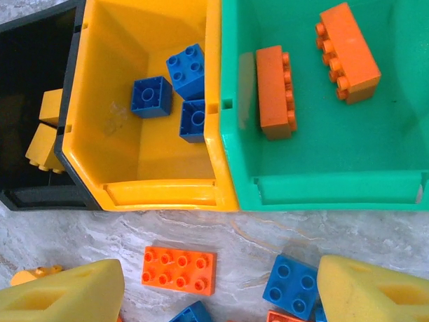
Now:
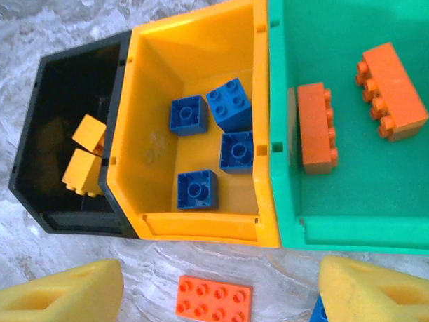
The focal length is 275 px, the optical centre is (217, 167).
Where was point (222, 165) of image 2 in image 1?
[182, 133]
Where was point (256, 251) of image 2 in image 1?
[220, 218]
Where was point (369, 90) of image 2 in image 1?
[327, 51]
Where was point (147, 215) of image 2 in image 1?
[108, 185]
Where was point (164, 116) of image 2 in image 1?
[126, 86]
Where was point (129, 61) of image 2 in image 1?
[84, 26]
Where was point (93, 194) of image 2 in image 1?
[59, 171]
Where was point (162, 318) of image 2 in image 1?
[129, 289]
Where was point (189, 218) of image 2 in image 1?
[149, 185]
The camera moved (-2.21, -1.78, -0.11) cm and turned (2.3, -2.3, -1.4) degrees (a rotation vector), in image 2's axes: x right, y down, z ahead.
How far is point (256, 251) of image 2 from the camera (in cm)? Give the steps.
In image 1: (220, 218)
Lens distortion: small
With the camera's turn undone = (220, 218) rotated by (-2.3, 2.3, 1.4) degrees = (230, 230)
Shift in x = 230 − 256 = -26 px
Pixels from centre = 230 − 217 = 13 px
Depth = (focal length × move right − pixels from centre × move ahead) ÷ shift = (275 × (-2.21) − 13 × (-0.11)) ÷ (-26) = (-607.75 − (-1.43)) ÷ (-26) = -606.32 ÷ (-26) = 23.3 cm
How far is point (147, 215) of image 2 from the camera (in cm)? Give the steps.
In image 1: (108, 185)
Lens distortion: small
With the camera's turn undone = (108, 185) rotated by (-2.3, 2.3, 1.4) degrees = (120, 193)
Shift in x = 120 − 147 = -27 px
Pixels from centre = 120 − 217 = -97 px
Depth = (focal length × move right − pixels from centre × move ahead) ÷ shift = (275 × (-2.21) − (-97) × (-0.11)) ÷ (-27) = (-607.75 − 10.67) ÷ (-27) = -618.42 ÷ (-27) = 22.9 cm
